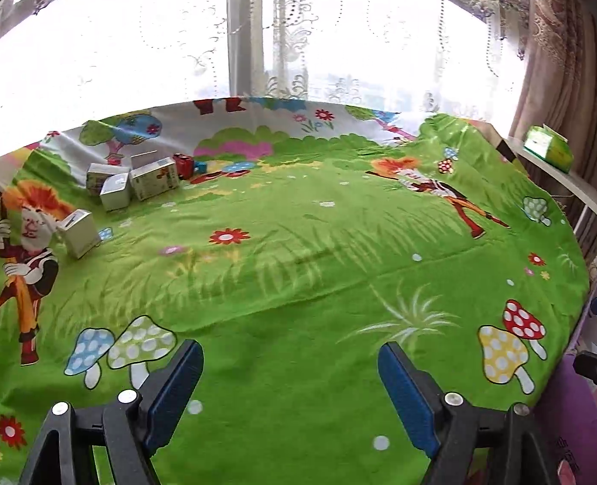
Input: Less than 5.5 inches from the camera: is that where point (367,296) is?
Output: no
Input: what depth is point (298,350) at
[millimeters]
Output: It's about 165 millimeters away.
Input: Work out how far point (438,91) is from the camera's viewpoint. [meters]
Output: About 0.567 meters.
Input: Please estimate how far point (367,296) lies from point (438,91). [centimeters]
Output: Just about 67.7 centimeters.
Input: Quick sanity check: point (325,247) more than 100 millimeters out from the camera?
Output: yes
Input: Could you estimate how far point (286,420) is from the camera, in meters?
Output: The depth is 0.126 meters.
